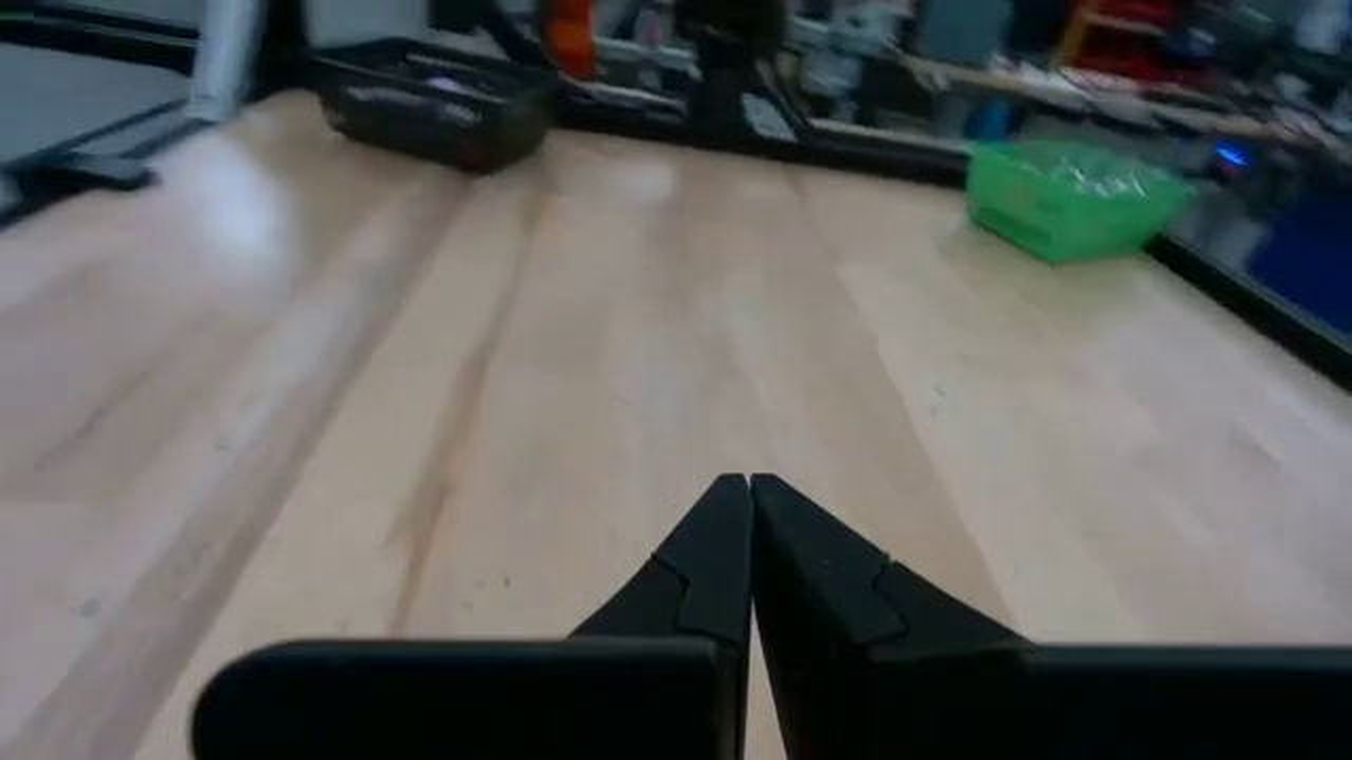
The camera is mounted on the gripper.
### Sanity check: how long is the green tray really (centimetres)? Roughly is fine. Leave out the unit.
17

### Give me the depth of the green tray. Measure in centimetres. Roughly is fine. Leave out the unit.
48

